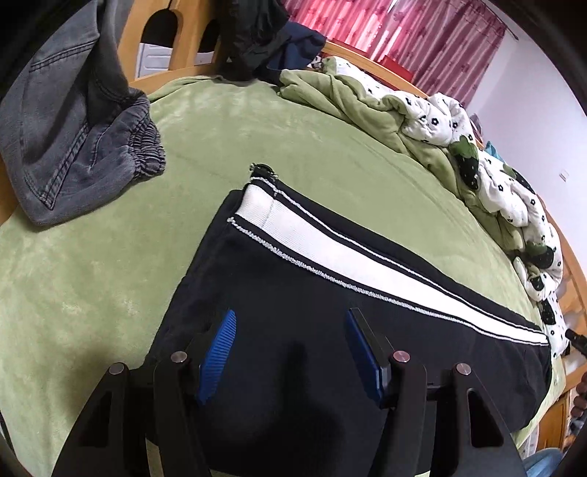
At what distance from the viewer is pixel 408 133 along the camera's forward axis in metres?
0.595

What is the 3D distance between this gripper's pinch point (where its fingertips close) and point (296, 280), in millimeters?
49

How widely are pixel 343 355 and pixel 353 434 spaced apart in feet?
0.205

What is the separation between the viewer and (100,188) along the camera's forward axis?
0.155m

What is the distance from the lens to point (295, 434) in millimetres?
110

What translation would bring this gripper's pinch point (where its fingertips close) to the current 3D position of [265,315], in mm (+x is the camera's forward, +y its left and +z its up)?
(22, 17, -8)

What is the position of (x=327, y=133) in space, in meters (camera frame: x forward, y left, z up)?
(0.470, -0.088, 0.283)

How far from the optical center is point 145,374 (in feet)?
0.212

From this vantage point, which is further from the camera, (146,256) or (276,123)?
(276,123)

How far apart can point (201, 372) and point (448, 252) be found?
0.435 m

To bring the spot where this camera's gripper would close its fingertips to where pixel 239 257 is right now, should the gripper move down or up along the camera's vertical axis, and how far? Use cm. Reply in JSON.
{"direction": "up", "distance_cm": 3.3}

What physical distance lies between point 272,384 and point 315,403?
0.033 metres

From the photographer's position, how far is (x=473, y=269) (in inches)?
14.24

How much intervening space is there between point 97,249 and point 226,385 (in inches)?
5.85

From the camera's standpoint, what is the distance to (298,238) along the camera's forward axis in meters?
0.189

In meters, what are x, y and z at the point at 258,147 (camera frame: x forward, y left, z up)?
(0.320, 0.048, 0.165)

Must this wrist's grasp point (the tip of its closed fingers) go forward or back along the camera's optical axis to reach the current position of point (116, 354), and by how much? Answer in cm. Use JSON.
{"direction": "back", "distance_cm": 2.7}

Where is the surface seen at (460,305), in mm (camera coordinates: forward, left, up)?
(237, -231, -69)

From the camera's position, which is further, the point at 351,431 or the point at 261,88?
the point at 261,88

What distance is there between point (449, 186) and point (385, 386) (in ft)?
2.742

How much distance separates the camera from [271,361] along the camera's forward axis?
137 millimetres

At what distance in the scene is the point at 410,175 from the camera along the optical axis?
0.514 meters

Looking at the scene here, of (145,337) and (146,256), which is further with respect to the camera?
(146,256)

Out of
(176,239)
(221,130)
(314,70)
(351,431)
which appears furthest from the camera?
(314,70)

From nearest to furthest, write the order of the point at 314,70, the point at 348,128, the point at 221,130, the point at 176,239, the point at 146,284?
the point at 146,284 → the point at 176,239 → the point at 221,130 → the point at 348,128 → the point at 314,70

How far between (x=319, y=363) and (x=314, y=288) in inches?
2.37

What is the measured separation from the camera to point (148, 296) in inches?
5.48
